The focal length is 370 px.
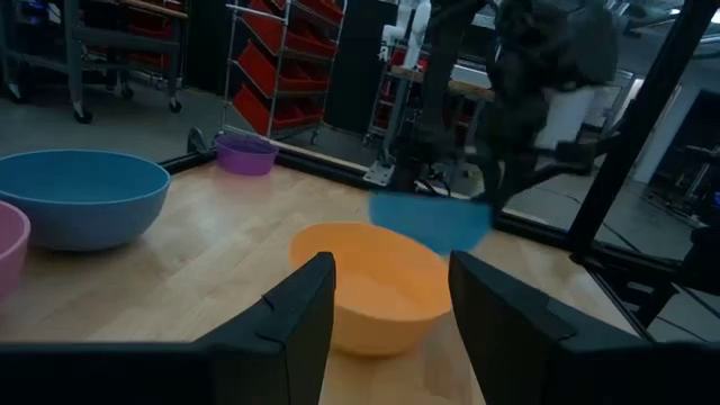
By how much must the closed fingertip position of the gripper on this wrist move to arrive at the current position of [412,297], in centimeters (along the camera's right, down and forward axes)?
(4.5, 8.2, 29.0)

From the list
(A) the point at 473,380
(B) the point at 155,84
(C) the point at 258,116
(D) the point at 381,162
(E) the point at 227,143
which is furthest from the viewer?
(B) the point at 155,84

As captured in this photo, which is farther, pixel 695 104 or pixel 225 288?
pixel 695 104

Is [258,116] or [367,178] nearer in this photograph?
[367,178]

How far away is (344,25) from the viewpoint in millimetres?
3672

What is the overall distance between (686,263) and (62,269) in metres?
0.98

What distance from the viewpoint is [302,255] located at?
1.210 feet

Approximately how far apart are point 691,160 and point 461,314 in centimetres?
595.9

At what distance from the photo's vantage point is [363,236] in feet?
1.41

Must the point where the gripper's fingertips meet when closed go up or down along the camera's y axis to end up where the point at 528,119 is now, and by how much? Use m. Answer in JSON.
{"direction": "up", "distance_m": 0.117}

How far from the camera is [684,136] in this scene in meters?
4.48

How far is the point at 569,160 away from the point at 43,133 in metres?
3.16

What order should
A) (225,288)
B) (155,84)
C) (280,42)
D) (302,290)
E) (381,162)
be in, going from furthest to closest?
(155,84), (280,42), (381,162), (225,288), (302,290)

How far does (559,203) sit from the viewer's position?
13.980ft

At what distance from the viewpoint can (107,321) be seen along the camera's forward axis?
29.0 centimetres

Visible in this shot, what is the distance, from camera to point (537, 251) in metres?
0.67

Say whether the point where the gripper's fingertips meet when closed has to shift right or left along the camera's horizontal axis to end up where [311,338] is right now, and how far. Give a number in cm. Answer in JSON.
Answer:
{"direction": "left", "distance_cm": 2.1}

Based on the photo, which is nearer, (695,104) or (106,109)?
(106,109)

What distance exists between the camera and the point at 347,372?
0.988ft

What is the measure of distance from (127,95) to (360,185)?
13.520 feet

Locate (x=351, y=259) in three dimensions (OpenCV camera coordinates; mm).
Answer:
(-13, 63, 427)

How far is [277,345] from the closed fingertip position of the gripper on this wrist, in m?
0.06

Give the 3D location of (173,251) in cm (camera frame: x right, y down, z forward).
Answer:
(-20.8, 5.0, 39.9)

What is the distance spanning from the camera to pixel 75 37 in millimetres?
2736

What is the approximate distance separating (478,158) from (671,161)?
18.449ft

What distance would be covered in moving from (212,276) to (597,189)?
68.5 centimetres

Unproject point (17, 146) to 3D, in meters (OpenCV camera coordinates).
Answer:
(-2.080, -0.354, 2.173)
